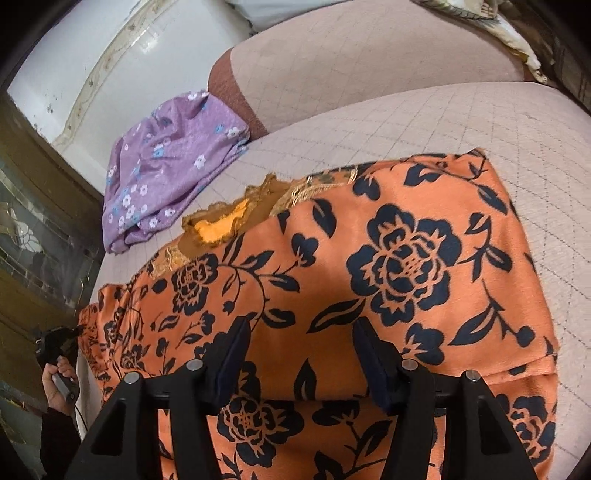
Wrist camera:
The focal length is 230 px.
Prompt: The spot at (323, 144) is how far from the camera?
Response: About 27 cm

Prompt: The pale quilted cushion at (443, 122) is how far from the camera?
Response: About 20 cm

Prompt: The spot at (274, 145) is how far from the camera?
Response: About 33 cm

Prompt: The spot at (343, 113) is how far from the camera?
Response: About 31 cm

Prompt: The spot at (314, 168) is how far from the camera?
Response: About 24 cm

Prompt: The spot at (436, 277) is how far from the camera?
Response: About 11 cm

